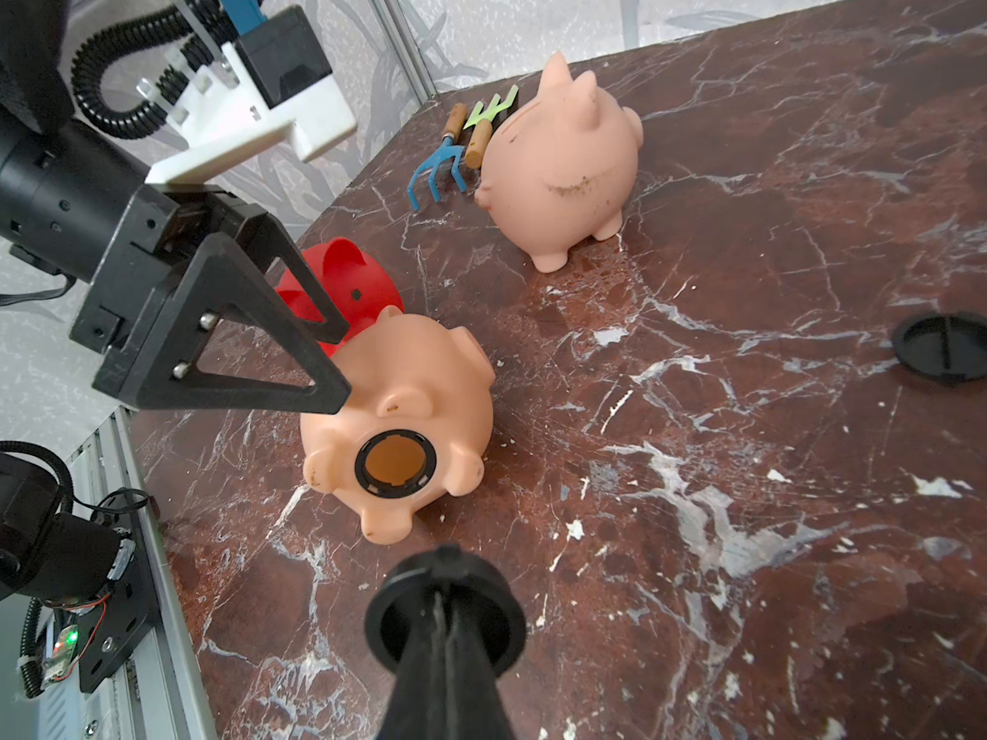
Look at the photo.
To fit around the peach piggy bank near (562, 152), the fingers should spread 10.7 cm.
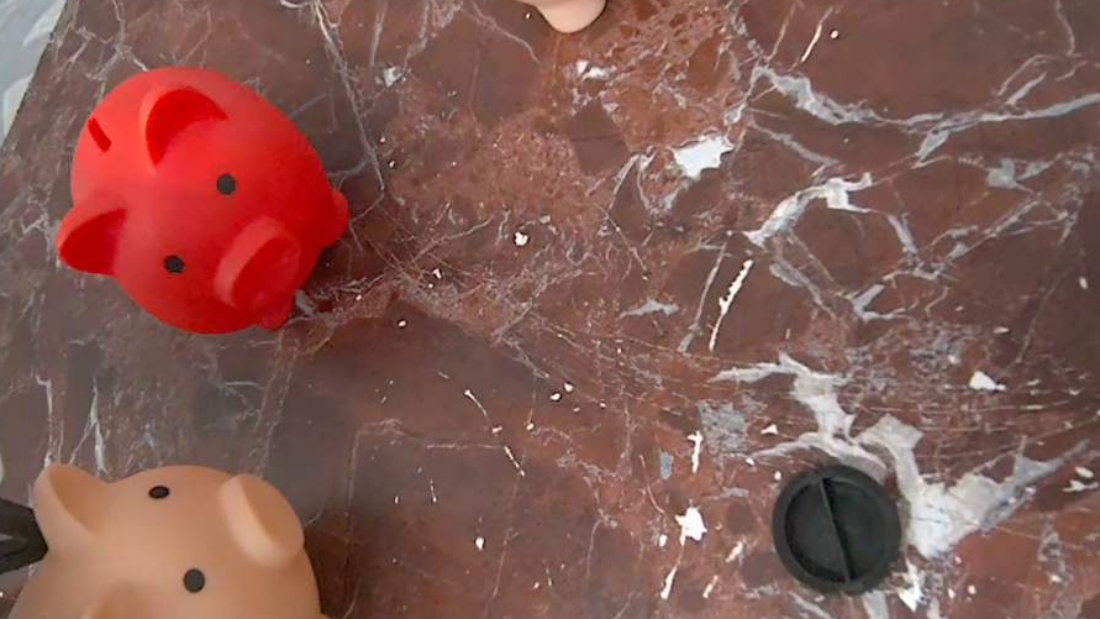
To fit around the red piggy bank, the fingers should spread 10.7 cm.
